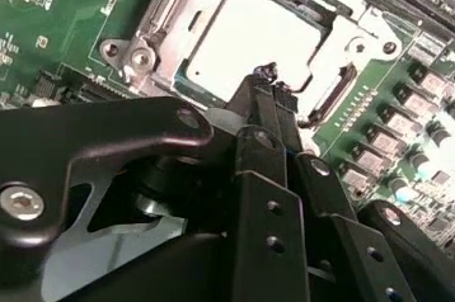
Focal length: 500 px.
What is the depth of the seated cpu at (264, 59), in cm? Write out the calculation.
Real span ≈ 4.3 cm
Opposite edges: (209, 27), (304, 83)
Span in the image = √((304 − 209)² + (83 − 27)²) = 110 px
Distance from the camera = focal length × real span ÷ span in the image = 500 × 4.3 ÷ 110 = 19.5 cm
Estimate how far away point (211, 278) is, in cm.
8.0
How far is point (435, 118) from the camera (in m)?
0.21
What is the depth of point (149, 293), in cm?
7.3
